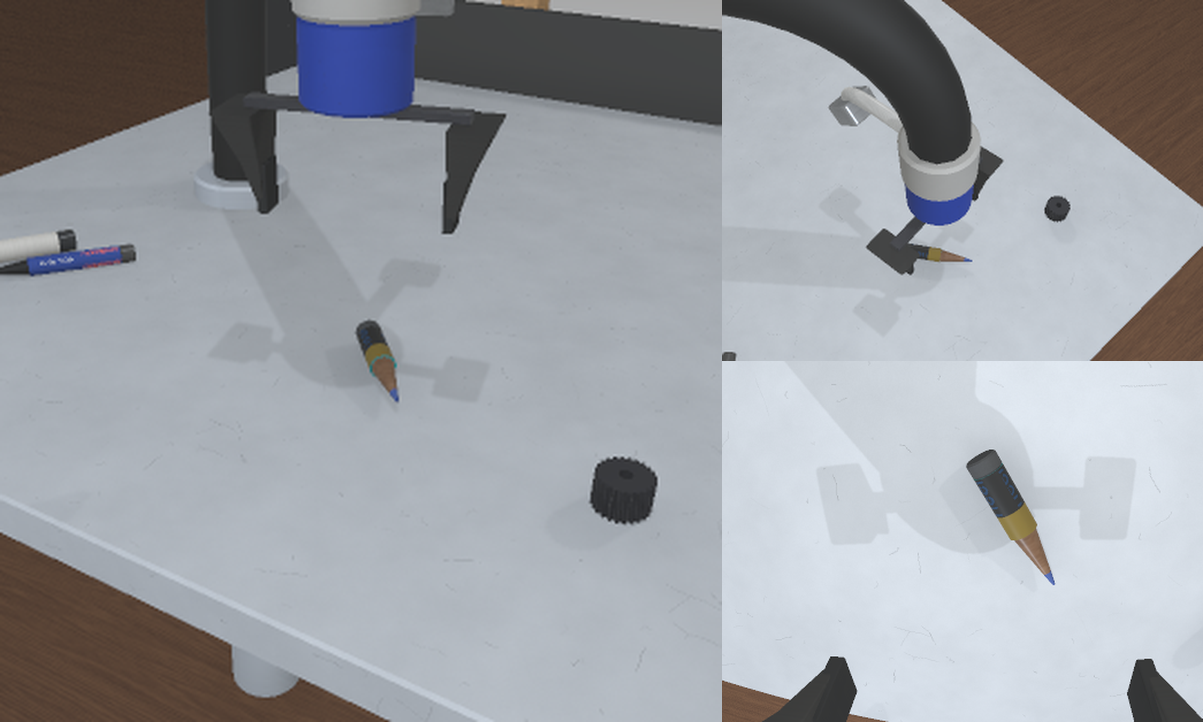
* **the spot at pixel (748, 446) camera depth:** 0.223 m
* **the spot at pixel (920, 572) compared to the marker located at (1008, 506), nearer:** the marker located at (1008, 506)
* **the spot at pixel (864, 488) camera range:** 0.230 m
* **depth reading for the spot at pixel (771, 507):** 0.241 m
